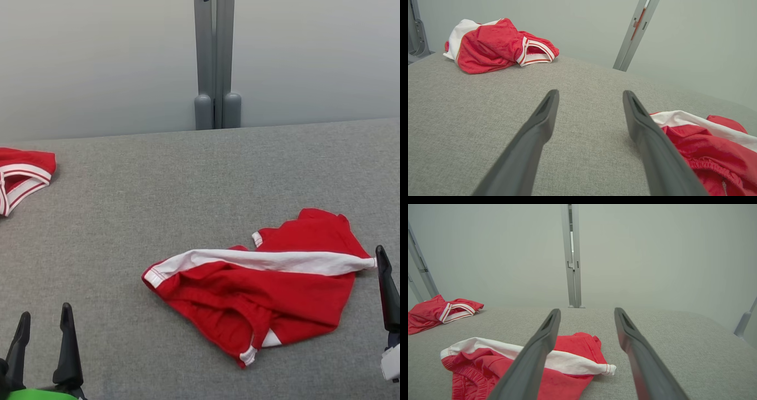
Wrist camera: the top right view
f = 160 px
Tell me whether point column 693, row 140 is closer to the camera than point column 705, row 79. Return a boolean. Answer: True
Not the pixel distance, the real one: how far is point column 535, row 26 from point column 705, row 79, in inches? No need to be exact. Answer: Approximately 36 inches.
So how far is point column 609, row 80 from point column 483, row 7, in inches? No need to be exact. Answer: Approximately 27 inches.
Determine whether point column 609, row 80 is located at a distance greater than 8 inches from the camera. Return a boolean. Answer: True
How much further from the lens than point column 585, row 142 is point column 474, row 1, in inches? No need to be exact. Answer: Approximately 17 inches.
Report the depth value at point column 535, row 26. [inches] No need to be exact. Answer: Approximately 28 inches.
